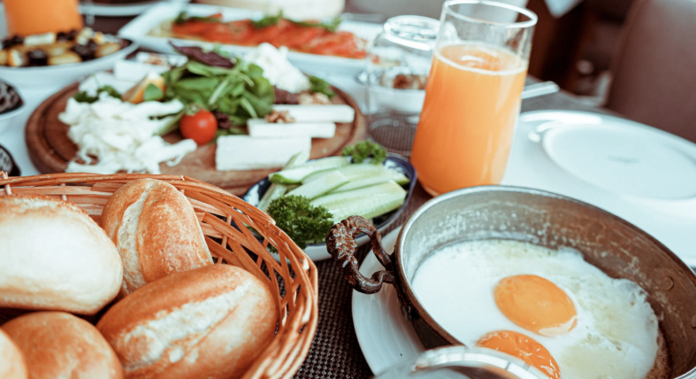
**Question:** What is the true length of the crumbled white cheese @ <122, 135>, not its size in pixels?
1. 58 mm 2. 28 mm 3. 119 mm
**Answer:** 3. 119 mm

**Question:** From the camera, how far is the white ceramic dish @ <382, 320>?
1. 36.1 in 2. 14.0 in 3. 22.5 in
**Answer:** 2. 14.0 in

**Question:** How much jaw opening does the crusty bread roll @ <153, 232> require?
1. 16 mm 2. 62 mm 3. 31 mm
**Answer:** 2. 62 mm

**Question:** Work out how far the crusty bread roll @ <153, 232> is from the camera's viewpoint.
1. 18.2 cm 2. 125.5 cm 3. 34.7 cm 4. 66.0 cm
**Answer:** 3. 34.7 cm

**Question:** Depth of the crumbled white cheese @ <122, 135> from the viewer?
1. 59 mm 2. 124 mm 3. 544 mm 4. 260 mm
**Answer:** 3. 544 mm

